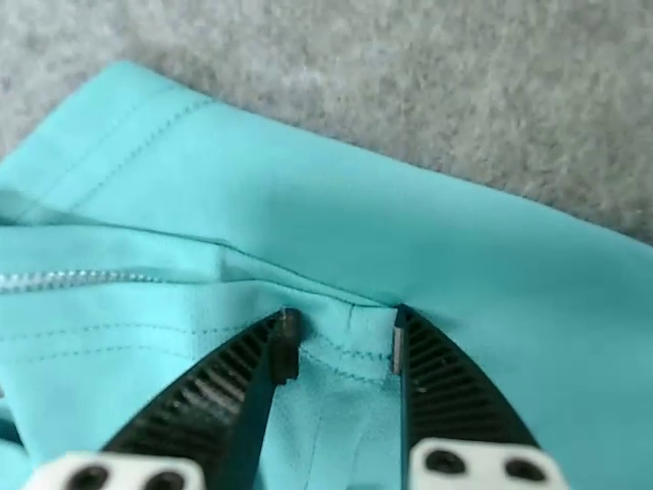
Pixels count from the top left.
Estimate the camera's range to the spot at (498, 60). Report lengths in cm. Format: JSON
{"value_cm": 11.3}
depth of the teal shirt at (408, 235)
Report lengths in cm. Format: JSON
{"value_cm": 11.9}
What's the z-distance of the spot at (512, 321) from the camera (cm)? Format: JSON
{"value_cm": 12.6}
